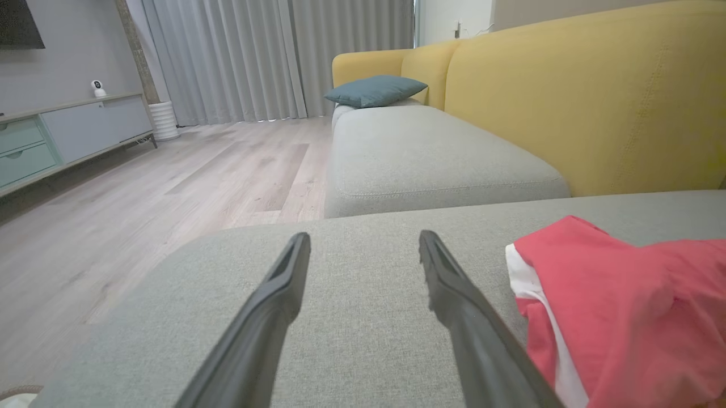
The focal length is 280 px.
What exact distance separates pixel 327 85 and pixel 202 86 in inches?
60.09

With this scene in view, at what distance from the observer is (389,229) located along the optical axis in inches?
15.17

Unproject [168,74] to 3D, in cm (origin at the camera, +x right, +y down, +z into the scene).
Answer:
(-233.9, -171.1, 323.3)

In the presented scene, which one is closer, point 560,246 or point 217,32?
point 560,246

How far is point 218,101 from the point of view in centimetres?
342.2

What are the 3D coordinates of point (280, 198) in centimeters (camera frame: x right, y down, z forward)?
(-41.5, -9.3, 139.9)

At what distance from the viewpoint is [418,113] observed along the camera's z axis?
125.1cm

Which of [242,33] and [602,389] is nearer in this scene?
[602,389]

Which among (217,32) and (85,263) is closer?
(85,263)

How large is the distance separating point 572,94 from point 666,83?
0.613ft

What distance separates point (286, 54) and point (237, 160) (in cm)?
189.4

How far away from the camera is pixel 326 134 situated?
2582 millimetres

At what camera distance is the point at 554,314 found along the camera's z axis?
170mm

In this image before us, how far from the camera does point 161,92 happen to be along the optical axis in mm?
3170

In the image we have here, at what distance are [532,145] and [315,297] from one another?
793 mm

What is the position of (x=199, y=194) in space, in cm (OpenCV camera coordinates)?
(-89.1, -12.0, 150.2)

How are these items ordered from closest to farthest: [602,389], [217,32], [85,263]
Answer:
[602,389] → [85,263] → [217,32]

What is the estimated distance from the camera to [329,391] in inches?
7.68

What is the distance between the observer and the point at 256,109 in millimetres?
3477

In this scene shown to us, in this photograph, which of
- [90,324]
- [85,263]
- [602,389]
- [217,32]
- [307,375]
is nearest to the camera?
[602,389]

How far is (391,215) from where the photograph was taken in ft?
1.41

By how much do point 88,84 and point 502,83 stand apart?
3121 mm

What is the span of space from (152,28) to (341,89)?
2.92 meters
